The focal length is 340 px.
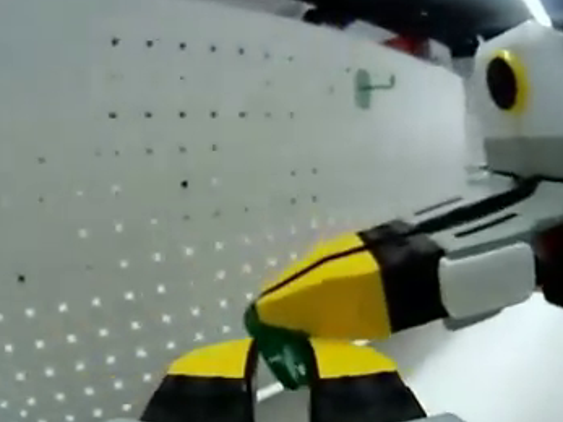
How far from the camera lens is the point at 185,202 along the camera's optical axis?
251mm

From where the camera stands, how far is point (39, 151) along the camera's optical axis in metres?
0.179

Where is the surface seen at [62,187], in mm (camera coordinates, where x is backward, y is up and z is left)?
(-193, 12, 143)

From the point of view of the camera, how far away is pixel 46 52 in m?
0.168

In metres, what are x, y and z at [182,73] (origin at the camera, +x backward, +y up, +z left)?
(-0.231, 0.099, 0.073)

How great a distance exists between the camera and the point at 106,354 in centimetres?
22.5

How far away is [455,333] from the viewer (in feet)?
1.368

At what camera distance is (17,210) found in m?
0.175

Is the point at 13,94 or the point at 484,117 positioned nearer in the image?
the point at 484,117

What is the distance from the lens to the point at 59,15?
0.166 metres

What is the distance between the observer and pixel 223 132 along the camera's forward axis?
0.260 meters

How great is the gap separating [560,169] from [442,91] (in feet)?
1.429

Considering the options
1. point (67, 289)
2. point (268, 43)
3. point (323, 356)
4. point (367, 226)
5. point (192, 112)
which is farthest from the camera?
point (367, 226)

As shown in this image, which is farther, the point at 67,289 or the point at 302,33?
the point at 302,33

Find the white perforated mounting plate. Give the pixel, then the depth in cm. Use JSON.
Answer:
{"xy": [109, 203], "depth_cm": 21.5}

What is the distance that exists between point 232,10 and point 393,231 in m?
0.219

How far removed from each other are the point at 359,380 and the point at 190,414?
0.041 meters

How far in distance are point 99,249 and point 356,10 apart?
13.394ft
